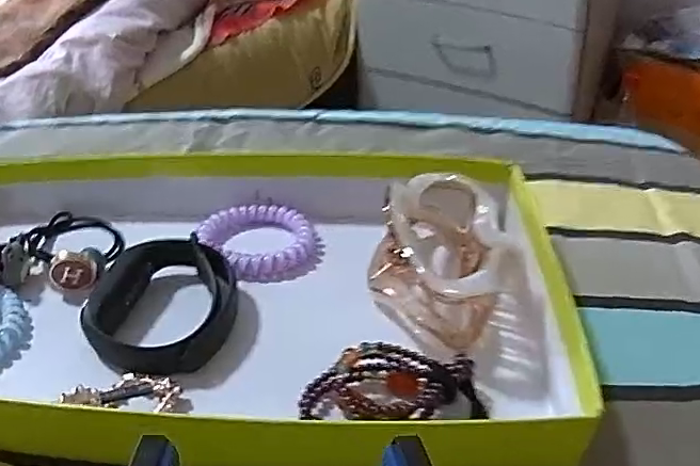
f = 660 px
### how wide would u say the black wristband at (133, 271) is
0.058 metres

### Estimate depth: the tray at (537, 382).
0.222 metres

